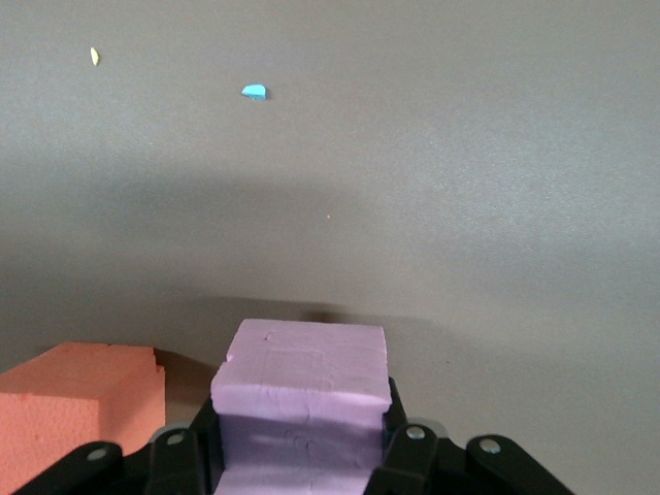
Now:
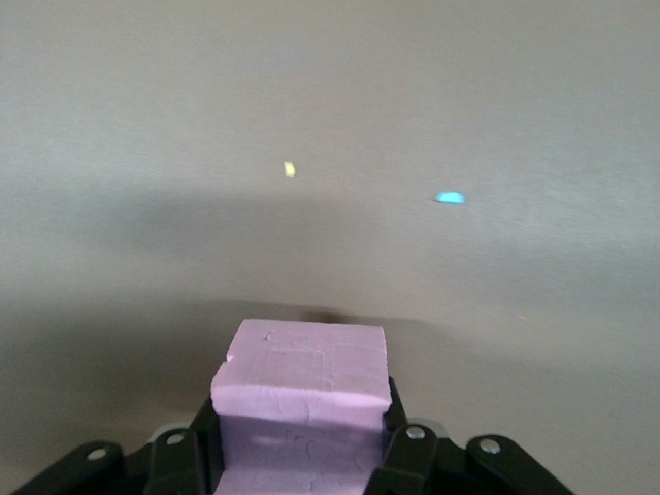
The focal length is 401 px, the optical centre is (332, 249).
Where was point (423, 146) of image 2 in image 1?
[229, 37]
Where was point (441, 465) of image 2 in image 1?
on the gripper
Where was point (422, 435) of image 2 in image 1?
on the gripper
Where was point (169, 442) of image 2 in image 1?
on the gripper
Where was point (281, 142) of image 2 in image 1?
[84, 27]
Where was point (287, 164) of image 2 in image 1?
[91, 50]
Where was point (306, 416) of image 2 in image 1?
moved
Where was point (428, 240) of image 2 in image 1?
[235, 135]
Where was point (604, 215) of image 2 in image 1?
[408, 114]
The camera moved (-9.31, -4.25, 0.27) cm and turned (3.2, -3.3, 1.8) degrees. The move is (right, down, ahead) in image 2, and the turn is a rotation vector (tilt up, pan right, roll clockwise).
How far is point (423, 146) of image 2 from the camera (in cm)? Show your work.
In image 1: (229, 37)
Lens distortion: small
With the camera's turn undone = (229, 37) rotated by (-3.2, 3.3, -1.8) degrees = (250, 70)
Parallax in x = 250 - 423 = -173 px
Pixels from centre = 250 - 332 = -82 px
Depth = (focal length * move right - pixels from centre * move ahead) / parallax = (401 * (-9.31) - (-82) * 0.27) / (-173) = (-3733.31 - (-22.14)) / (-173) = -3711.17 / (-173) = 21.5 cm
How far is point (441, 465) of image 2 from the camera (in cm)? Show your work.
In image 1: it moves with the camera, so can't triangulate
Estimated depth: about 10.6 cm
